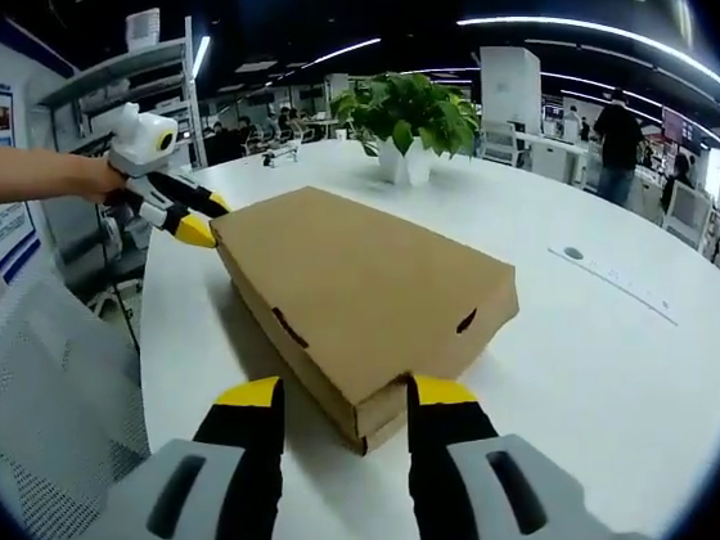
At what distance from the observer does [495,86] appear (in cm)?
394.9

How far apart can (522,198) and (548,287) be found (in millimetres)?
386

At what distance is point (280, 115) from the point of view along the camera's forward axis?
5.374m

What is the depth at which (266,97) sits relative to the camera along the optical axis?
5.318 meters

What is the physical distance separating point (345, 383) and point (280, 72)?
282.92 inches

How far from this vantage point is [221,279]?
35.1 centimetres

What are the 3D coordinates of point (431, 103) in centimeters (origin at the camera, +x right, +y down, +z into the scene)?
(17.2, -38.3, 52.8)

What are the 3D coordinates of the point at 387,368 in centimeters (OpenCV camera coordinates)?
(1.2, 4.3, 11.3)

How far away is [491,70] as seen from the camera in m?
3.807

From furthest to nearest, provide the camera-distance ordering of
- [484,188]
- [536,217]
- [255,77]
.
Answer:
[255,77]
[484,188]
[536,217]

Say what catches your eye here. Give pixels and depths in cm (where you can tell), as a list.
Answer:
- box [361,284]: 16.4 cm
- small round port [575,253]: 35.8 cm
- potted plant [414,112]: 53.5 cm
- grey mesh chair [48,396]

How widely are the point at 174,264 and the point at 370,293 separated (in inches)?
16.11

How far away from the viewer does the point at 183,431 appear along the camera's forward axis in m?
0.161

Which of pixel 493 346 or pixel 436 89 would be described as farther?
pixel 436 89

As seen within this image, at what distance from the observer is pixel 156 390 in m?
0.190

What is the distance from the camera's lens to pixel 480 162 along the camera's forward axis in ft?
3.050

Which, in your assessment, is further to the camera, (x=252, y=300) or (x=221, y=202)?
(x=221, y=202)

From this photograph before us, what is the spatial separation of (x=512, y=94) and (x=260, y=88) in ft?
18.465
